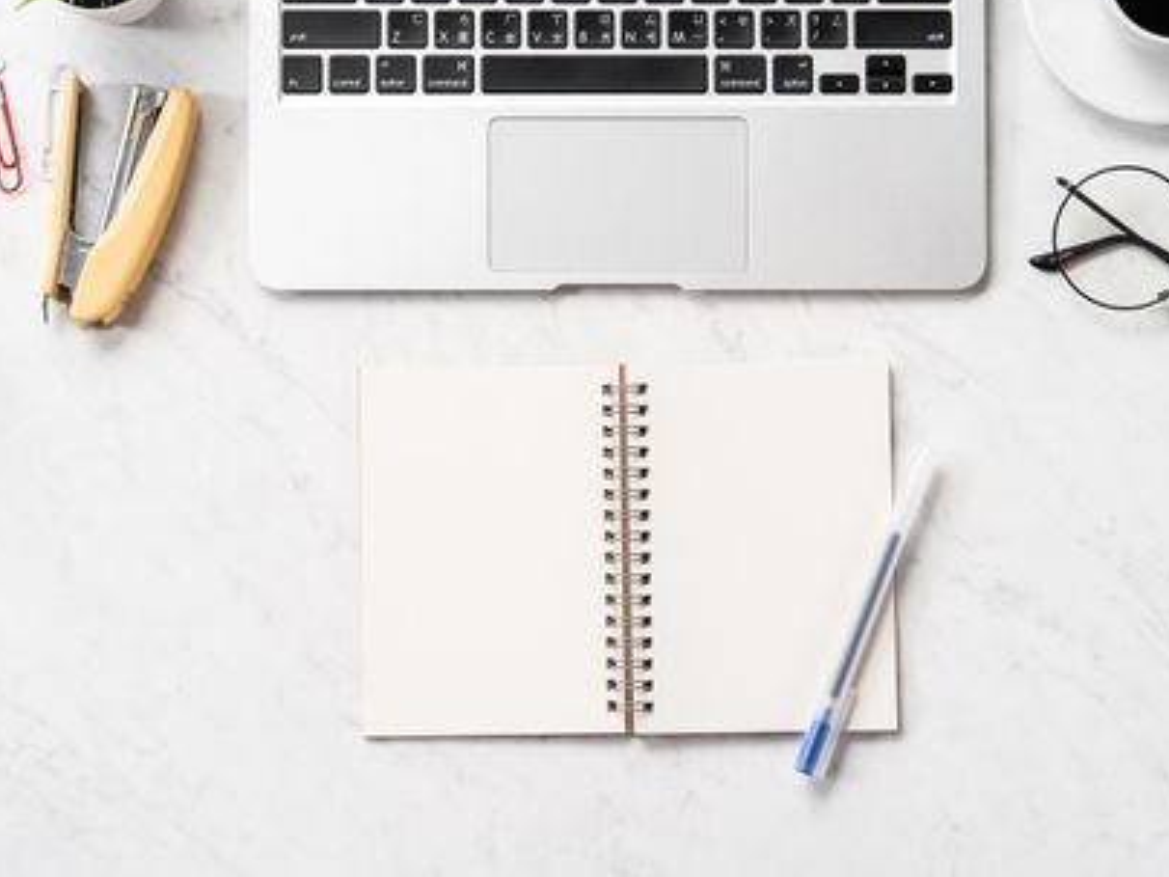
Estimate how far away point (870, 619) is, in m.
0.851
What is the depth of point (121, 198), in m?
0.855
